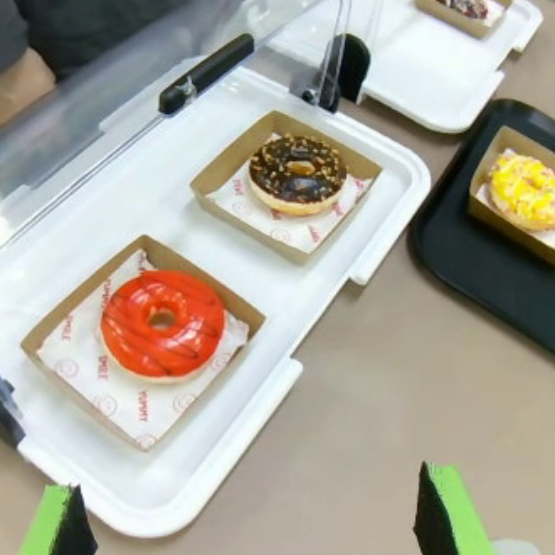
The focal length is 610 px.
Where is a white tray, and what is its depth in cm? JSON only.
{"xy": [153, 491], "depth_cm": 41.8}
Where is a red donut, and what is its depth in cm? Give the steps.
Position in the image: (163, 322)
Edges: (111, 299), (213, 350)
Size in pixels = √((213 − 111)² + (350 − 299)²) = 114 px
True size ≈ 8.8 cm
Depth = focal length × true size / size in pixels = 610 × 8.8 / 114 = 47.1 cm
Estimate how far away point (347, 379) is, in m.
0.487
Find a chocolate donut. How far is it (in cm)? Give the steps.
Position in the image: (295, 172)
Edges: (249, 165), (344, 184)
Size in pixels = √((344 − 249)² + (184 − 165)²) = 97 px
True size ≈ 9.2 cm
Depth = focal length × true size / size in pixels = 610 × 9.2 / 97 = 57.9 cm
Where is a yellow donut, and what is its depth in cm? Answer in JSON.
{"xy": [530, 195], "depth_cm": 56.7}
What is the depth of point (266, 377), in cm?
46.2
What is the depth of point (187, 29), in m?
0.416
